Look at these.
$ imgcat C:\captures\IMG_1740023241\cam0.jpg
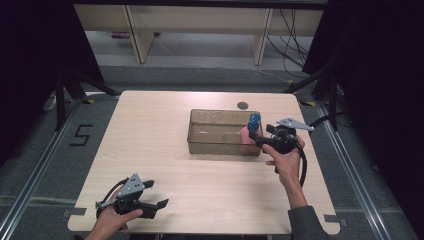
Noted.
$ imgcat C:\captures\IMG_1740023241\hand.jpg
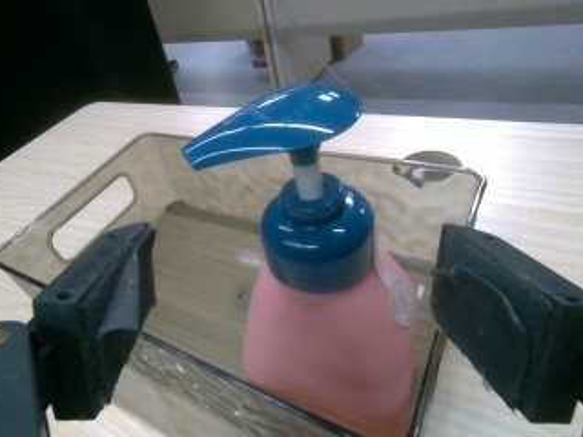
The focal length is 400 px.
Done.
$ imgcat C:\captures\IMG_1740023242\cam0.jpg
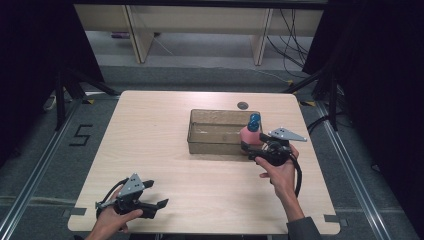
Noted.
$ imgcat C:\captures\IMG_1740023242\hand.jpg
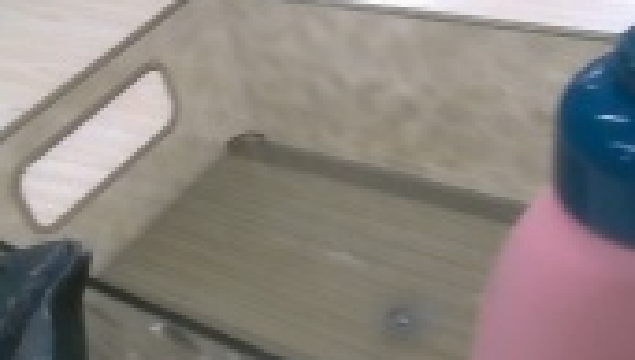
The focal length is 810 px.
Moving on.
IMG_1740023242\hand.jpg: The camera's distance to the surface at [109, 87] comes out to 0.3 m.
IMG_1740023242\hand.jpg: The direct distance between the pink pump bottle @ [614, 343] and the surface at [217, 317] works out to 0.2 m.
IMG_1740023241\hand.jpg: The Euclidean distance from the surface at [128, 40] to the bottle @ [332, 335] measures 1.4 m.
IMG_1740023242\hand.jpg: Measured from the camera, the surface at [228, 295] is 0.3 m away.
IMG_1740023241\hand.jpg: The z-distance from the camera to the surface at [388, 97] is 1.8 m.
